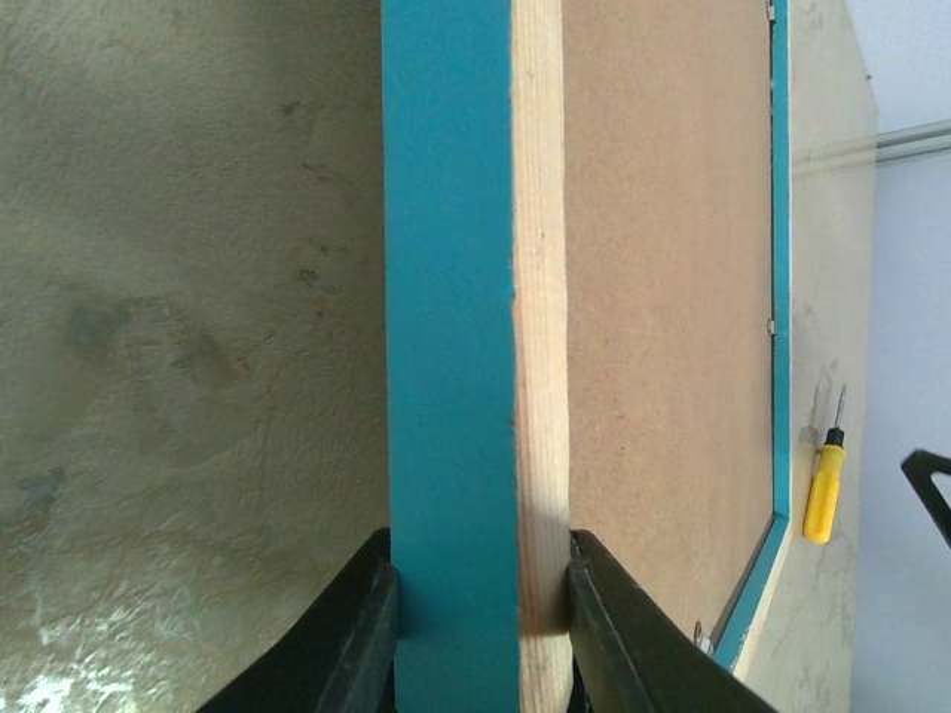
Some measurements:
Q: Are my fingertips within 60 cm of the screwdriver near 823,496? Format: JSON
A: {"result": true}
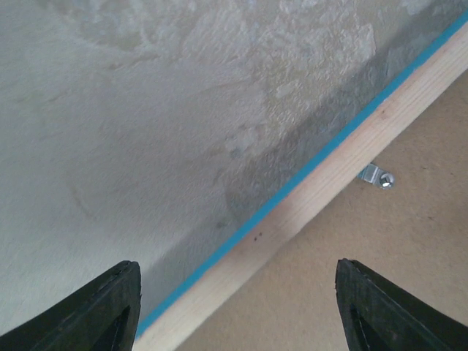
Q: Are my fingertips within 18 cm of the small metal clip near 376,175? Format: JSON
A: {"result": true}
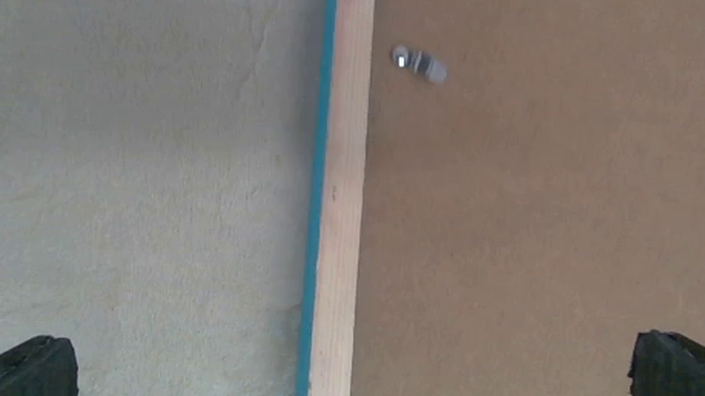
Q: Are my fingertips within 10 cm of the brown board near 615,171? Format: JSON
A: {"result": false}
